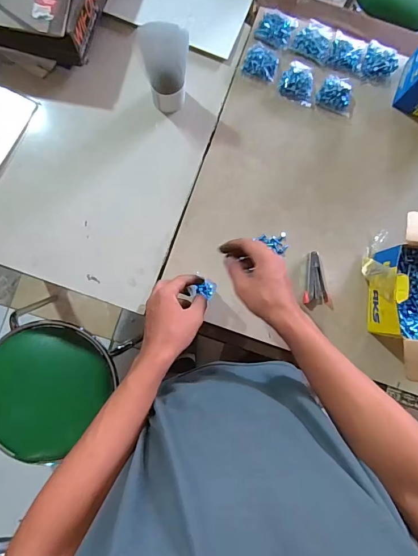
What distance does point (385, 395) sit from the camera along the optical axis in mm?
399

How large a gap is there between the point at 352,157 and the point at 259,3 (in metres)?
0.35

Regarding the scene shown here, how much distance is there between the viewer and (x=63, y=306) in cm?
137.3

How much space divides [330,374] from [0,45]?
0.77m

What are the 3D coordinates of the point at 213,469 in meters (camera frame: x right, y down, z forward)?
(0.003, 0.154, 0.294)

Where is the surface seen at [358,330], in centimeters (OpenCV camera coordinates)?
(26.6, 9.4, 65.5)

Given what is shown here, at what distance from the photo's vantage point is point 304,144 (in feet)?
2.24

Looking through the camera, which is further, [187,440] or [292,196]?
[292,196]

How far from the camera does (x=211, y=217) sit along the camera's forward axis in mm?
661

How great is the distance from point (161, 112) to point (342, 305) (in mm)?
480

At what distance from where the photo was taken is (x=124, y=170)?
2.202ft

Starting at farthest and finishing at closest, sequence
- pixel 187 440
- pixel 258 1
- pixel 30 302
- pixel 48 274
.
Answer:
pixel 30 302 > pixel 258 1 > pixel 48 274 > pixel 187 440

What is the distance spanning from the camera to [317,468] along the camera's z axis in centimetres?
28.4

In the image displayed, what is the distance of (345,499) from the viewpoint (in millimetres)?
248

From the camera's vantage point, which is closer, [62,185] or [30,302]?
[62,185]

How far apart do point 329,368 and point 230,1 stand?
69.6cm

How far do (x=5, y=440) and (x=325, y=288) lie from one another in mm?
836

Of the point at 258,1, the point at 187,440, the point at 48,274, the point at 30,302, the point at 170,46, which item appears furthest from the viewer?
the point at 30,302

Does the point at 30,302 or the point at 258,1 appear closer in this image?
the point at 258,1

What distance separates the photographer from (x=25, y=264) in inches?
24.56

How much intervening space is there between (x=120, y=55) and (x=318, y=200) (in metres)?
0.45

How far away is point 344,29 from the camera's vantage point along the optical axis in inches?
27.65

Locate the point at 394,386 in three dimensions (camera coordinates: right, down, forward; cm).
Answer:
(32.8, 19.2, 65.1)
